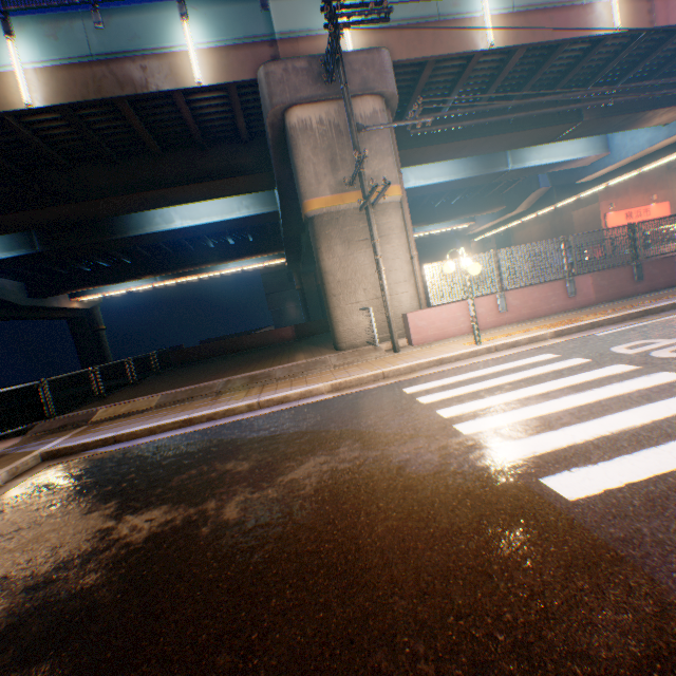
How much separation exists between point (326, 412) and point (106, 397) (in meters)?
9.81

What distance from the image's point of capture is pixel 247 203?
19594mm

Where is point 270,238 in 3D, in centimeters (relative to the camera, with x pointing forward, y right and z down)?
(3069, -609, -906)

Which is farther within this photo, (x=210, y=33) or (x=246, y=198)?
(x=246, y=198)

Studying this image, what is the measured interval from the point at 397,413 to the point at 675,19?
19151 mm

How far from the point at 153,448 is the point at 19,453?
344 cm

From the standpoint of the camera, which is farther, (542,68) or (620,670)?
(542,68)

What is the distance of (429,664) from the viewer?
66.5 inches

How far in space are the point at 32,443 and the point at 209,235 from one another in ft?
75.8

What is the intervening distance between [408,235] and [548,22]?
9258 millimetres

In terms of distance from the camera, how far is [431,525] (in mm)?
2674

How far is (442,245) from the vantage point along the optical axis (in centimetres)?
5478

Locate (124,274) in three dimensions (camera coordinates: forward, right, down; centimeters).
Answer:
(2928, -1853, -554)

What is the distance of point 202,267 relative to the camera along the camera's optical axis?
1252 inches

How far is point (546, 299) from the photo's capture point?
1037 centimetres

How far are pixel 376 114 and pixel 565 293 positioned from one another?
8163 millimetres

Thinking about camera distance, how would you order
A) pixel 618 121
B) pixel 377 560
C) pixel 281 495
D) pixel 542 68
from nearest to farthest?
pixel 377 560 < pixel 281 495 < pixel 542 68 < pixel 618 121

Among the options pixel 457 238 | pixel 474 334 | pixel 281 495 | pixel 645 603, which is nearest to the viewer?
pixel 645 603

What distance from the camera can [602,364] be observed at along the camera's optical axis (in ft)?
18.3

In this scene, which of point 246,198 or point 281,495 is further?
point 246,198

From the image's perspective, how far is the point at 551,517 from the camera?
8.18ft

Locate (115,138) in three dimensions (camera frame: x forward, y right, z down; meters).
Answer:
(12.62, -8.30, -7.43)

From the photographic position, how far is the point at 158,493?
14.0 ft
